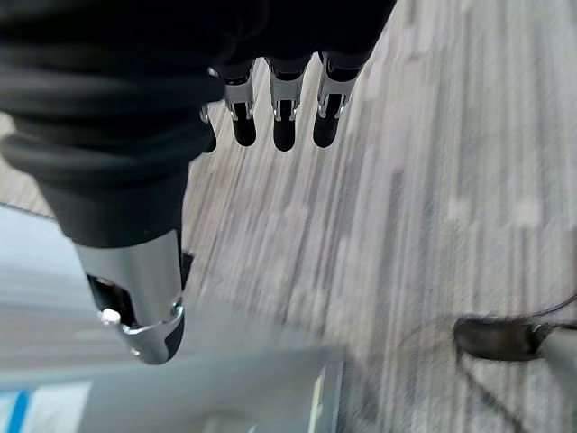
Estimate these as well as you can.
For my depth test, please say which of the surface at (x=520, y=375) and the surface at (x=465, y=223) is the farther object. Tell me briefly. Answer: The surface at (x=465, y=223) is further.
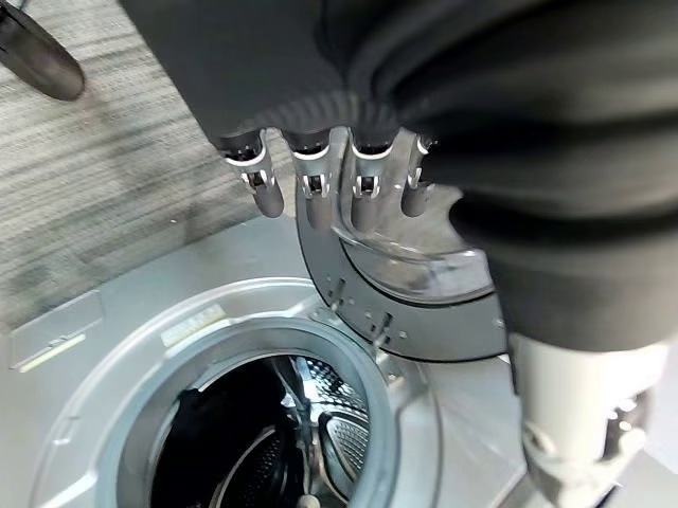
For my depth test, please say which of the surface at (x=268, y=345) and the surface at (x=518, y=473) is the farther object. Tell me briefly. Answer: The surface at (x=268, y=345) is further.
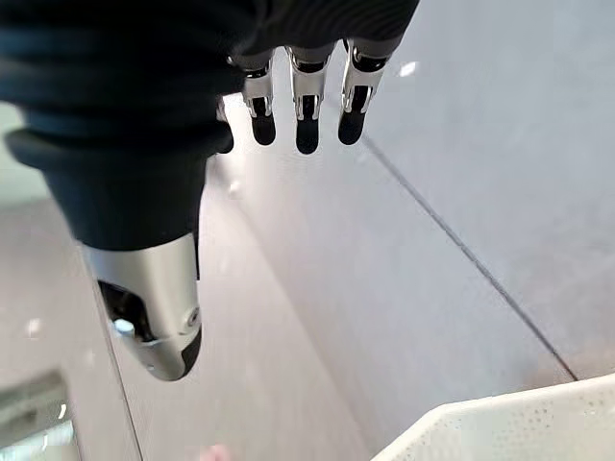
For my depth test, please say which of the surface at (x=430, y=302) and the surface at (x=368, y=268) is the farther object. Tell me briefly. Answer: The surface at (x=368, y=268) is further.
